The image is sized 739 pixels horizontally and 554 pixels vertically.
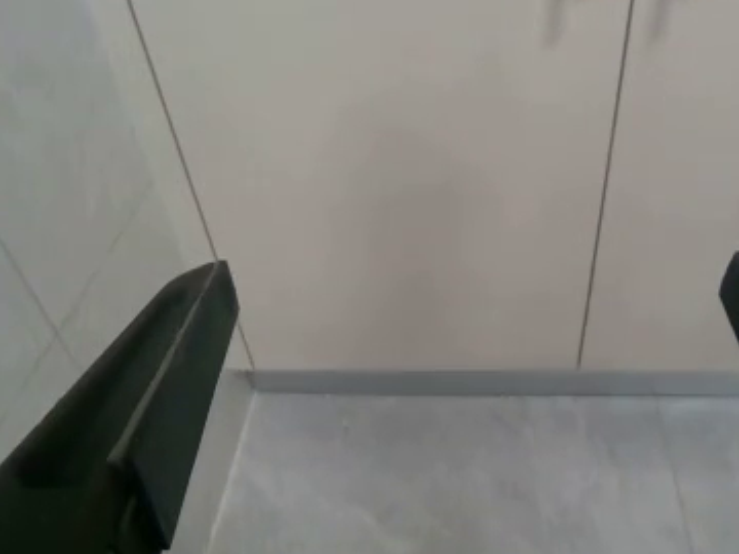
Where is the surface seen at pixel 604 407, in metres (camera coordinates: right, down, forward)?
(0.318, 0.178, 0.875)

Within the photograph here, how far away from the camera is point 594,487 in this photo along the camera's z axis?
78.7 cm

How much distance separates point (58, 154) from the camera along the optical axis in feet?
1.769

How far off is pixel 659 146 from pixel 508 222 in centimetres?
15.8

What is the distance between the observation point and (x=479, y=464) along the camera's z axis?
0.830m

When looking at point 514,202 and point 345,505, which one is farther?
point 345,505

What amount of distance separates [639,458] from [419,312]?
34.9 centimetres

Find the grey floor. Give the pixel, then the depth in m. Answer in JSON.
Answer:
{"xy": [477, 507], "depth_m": 0.787}

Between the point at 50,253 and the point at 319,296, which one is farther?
the point at 319,296

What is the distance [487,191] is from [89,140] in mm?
350

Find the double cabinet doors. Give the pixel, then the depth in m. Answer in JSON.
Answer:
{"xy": [393, 138], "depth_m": 0.613}

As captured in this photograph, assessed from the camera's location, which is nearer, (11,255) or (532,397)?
(11,255)

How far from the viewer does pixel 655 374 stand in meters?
0.848

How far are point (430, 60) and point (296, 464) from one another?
1.749ft

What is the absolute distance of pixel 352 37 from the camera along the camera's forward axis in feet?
1.834

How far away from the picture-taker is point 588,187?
62.2 cm

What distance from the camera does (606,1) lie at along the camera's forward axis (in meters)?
0.511

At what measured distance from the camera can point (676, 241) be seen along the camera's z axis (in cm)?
65.0

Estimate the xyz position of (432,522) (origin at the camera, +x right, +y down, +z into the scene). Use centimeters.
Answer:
(7.3, 29.4, 78.0)
